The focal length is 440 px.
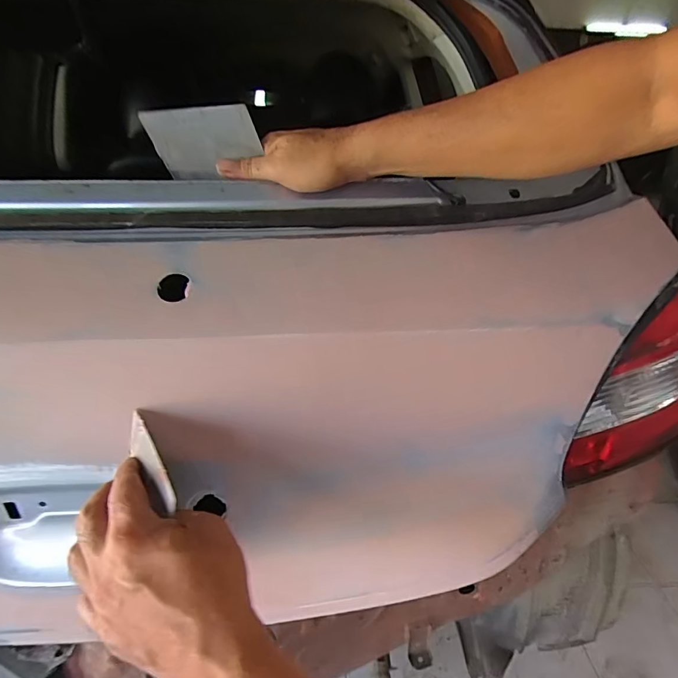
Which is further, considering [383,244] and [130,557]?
[383,244]

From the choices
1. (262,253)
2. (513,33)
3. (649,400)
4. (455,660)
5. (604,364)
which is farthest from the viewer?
(455,660)

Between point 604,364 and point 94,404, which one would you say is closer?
point 94,404

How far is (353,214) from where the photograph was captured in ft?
1.340

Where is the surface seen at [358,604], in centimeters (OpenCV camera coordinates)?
(1.9, 25.8, 42.5)

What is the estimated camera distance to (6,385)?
1.102 feet

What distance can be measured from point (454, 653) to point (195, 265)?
1172 mm

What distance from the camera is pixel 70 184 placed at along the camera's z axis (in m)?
0.384

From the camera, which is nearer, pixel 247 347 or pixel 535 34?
pixel 247 347

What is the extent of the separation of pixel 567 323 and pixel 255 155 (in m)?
0.332

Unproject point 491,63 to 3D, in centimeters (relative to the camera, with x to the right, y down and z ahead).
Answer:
(21.5, -39.0, 62.2)

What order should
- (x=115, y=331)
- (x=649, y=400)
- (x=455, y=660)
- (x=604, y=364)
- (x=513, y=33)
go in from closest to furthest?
(x=115, y=331), (x=604, y=364), (x=649, y=400), (x=513, y=33), (x=455, y=660)

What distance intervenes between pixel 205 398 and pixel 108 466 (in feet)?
0.308

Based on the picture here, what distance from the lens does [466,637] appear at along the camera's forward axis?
818 mm

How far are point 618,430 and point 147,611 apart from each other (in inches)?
19.66

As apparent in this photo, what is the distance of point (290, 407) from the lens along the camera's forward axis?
1.220 ft

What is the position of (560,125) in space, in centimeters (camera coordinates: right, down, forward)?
(17.1, -16.4, 33.9)

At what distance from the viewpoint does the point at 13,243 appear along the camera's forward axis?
36.0cm

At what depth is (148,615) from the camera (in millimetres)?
239

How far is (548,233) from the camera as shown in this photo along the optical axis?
1.473 ft

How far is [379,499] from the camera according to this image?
0.396 meters

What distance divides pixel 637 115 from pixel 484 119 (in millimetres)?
110

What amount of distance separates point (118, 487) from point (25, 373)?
12.6 cm
